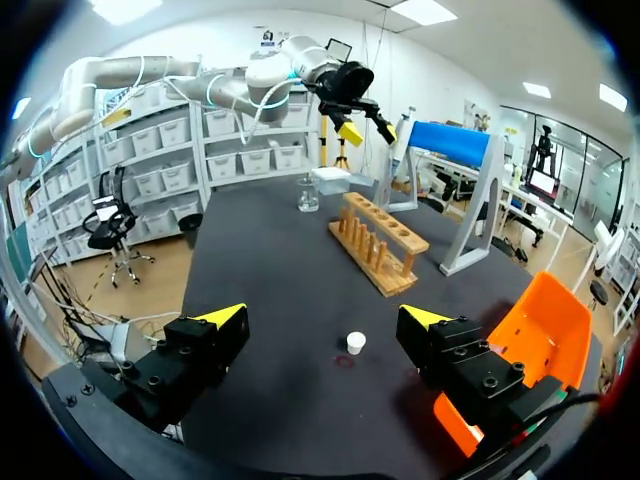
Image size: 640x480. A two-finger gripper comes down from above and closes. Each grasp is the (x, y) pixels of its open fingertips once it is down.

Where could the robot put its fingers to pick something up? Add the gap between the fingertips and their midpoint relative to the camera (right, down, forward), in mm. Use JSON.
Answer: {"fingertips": [[338, 344], [371, 350]], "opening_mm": 43, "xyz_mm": [38, 141, 232]}

